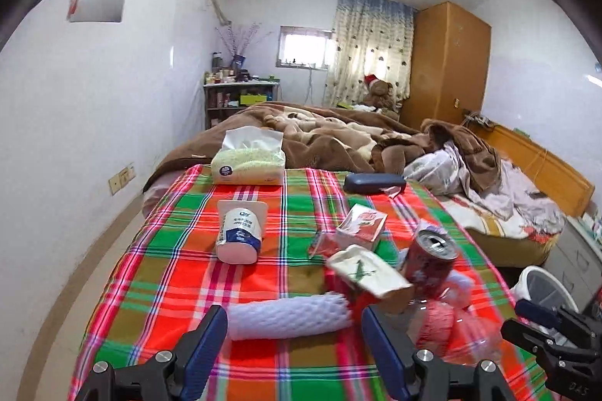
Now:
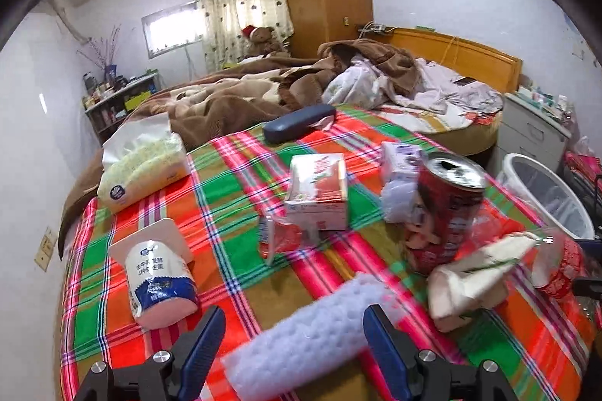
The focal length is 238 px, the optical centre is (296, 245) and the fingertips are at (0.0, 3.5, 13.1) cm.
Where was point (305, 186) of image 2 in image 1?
[353, 225]
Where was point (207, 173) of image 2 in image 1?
[294, 190]
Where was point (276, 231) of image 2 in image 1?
[323, 242]
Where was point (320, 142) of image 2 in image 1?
[381, 203]
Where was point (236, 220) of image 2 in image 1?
[301, 228]
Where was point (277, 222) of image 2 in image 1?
[327, 236]
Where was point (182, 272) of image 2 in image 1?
[259, 237]
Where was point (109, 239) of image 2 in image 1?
[205, 198]
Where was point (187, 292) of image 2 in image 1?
[257, 248]
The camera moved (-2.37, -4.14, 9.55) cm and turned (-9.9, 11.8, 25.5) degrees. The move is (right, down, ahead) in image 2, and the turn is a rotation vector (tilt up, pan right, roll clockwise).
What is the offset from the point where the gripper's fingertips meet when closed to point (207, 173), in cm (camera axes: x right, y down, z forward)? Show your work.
Same point in image 1: (294, 190)
Lens distortion: too large to triangulate
Depth by eye: about 29.3 cm
Right of the camera: about -12.0 cm
Down from the camera: about -9.7 cm
From the fingertips = (right, down, depth) - fingertips = (-12.0, -9.7, 29.3) - (0.0, 3.5, 13.1) = (-12.0, -13.2, 16.2) cm
Between the fingers? no
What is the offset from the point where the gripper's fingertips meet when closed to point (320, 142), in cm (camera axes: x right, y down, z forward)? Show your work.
Same point in image 1: (381, 203)
Lens distortion: too large to triangulate
Depth by eye: about 32.1 cm
Right of the camera: about 3.4 cm
Down from the camera: about -15.0 cm
From the fingertips = (right, down, depth) - fingertips = (3.4, -15.0, 32.1) - (0.0, 3.5, 13.1) = (3.4, -18.5, 19.0) cm
Between the fingers? no
